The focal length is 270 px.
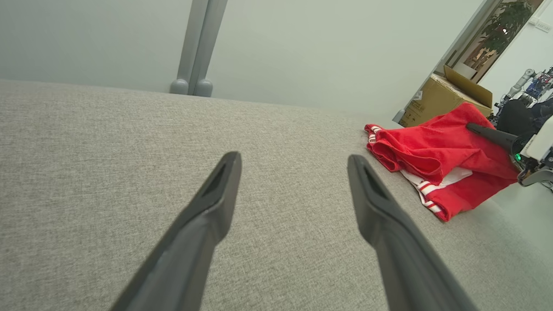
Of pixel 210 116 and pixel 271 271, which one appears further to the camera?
pixel 210 116

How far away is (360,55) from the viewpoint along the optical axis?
757mm

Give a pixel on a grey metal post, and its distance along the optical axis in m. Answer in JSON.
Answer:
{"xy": [204, 26], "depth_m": 0.535}

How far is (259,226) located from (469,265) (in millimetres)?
230

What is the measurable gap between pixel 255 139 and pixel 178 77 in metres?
0.381

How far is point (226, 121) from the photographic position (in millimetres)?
287

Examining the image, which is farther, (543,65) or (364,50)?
(543,65)

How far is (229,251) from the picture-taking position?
0.170 metres

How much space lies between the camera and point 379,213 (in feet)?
0.269

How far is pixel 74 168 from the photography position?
17.3 cm

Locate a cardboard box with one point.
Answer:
(457, 96)

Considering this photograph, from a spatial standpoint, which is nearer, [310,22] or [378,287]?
[378,287]

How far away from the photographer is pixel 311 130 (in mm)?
347

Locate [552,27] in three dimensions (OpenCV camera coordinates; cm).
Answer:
(258.8, -120.4, 226.0)

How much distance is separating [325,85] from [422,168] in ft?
1.622

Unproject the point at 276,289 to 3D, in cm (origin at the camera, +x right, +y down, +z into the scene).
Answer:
(0.0, 8.1, 16.4)

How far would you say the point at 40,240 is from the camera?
0.441ft

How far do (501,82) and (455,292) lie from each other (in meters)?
3.367

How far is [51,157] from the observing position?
0.172 meters
